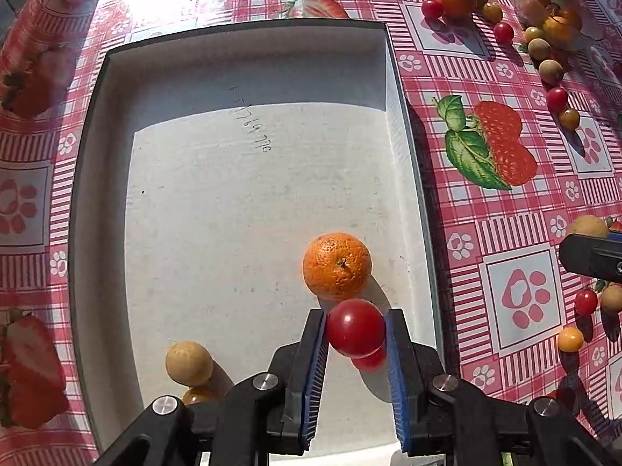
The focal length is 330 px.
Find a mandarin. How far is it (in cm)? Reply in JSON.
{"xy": [336, 265], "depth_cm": 16.4}
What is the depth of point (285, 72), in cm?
21.2
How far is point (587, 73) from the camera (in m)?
0.290
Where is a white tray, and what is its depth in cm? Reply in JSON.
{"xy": [245, 188], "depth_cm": 19.3}
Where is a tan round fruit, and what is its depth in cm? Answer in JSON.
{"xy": [189, 363], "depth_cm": 14.8}
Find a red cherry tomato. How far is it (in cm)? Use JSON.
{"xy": [354, 331], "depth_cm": 10.5}
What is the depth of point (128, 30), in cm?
20.2
